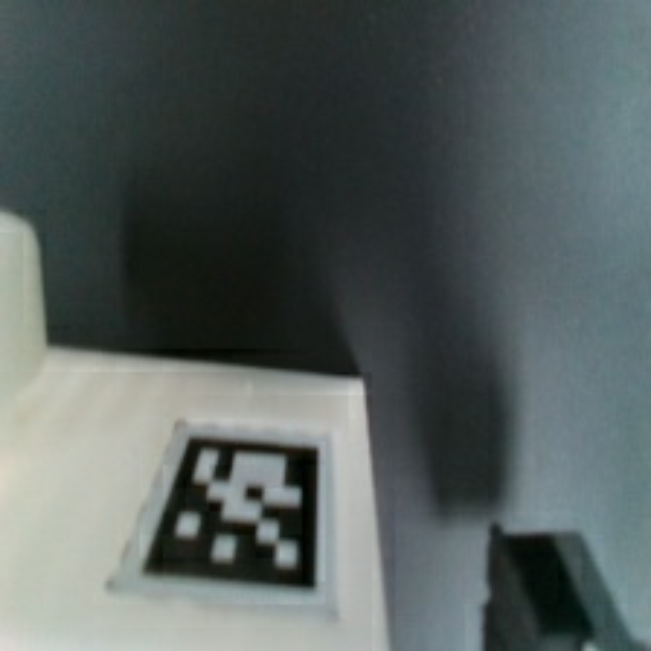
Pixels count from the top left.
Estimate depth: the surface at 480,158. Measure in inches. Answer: 3.1
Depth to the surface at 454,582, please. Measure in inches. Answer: 3.7
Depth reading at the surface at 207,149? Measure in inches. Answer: 3.1
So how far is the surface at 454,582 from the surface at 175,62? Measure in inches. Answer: 3.0
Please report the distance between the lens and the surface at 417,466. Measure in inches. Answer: 3.5
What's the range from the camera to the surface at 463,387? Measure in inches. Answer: 3.4
